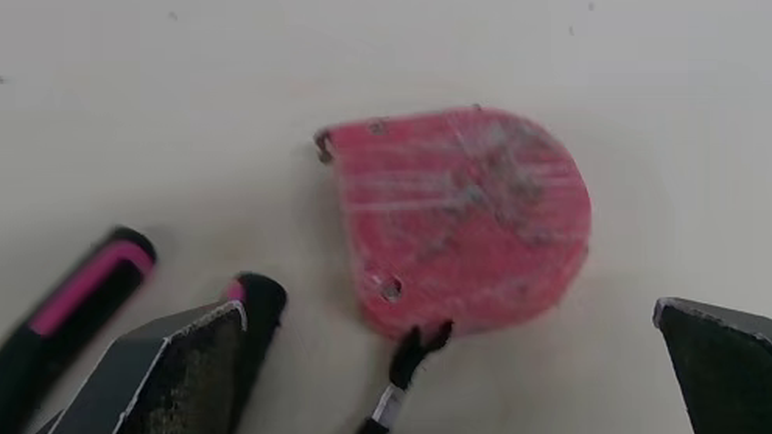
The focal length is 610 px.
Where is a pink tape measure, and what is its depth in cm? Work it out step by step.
Pixel: (467, 203)
Endpoints: (350, 237), (589, 197)
Apparent size = sqrt((589 - 350)**2 + (237 - 197)**2) = 242 px
Actual size ~ 5.5 cm
Distance from the camera = focal length * actual size / apparent size = 610 * 5.5 / 242 = 13.9 cm
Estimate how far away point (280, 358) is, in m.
0.136
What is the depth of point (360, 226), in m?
0.134
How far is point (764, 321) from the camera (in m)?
0.082
